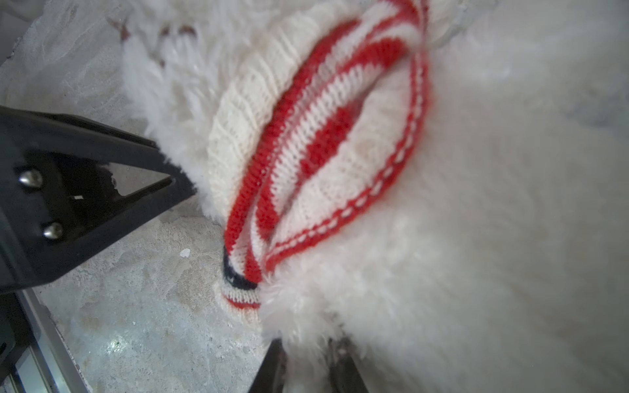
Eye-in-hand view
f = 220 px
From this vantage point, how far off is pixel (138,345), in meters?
0.172 m, roughly.
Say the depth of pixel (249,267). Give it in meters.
Looks like 0.092 m.
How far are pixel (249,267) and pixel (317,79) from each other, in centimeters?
~6.9 cm
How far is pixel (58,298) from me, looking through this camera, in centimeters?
Pixel (58,298) sits about 20.4 cm away.
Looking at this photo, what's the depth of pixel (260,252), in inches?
About 3.4 in from the camera.
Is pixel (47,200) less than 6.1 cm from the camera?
No
